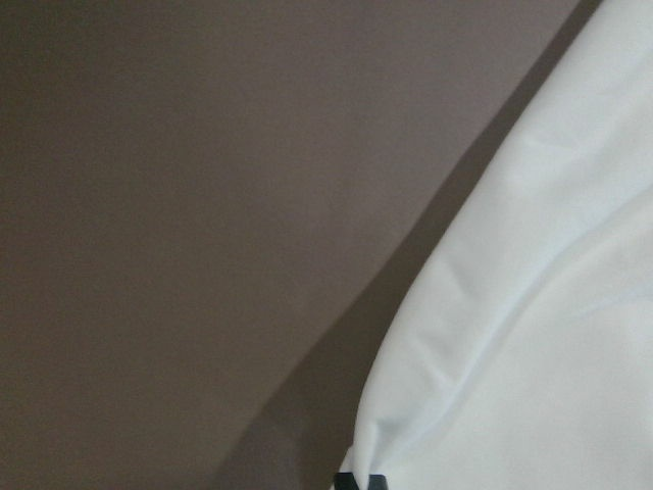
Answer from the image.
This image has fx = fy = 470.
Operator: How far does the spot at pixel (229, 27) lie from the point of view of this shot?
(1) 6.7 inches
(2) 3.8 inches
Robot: 1
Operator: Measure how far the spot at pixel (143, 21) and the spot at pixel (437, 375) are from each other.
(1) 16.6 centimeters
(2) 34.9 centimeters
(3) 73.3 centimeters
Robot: 1
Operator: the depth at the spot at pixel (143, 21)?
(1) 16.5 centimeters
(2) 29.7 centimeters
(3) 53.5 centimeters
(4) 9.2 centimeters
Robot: 1
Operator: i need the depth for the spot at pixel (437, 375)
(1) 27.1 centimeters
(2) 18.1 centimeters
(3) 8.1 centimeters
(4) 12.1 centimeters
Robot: 2
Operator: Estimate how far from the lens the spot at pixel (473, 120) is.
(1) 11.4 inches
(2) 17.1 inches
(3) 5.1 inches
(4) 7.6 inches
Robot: 4
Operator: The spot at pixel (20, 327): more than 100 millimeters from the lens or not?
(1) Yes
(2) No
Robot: 1
